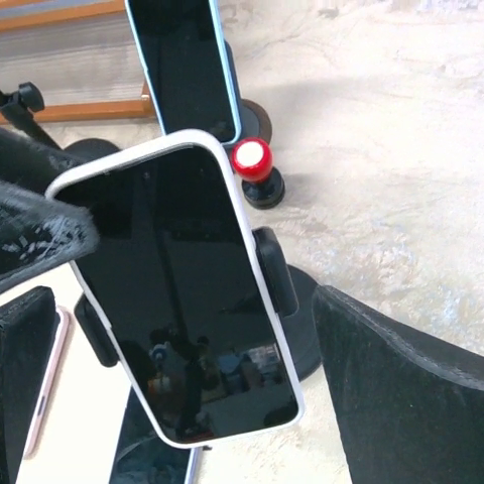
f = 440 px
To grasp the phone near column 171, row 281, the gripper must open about 7 centimetres.
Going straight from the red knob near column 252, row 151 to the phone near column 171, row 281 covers 22 centimetres.
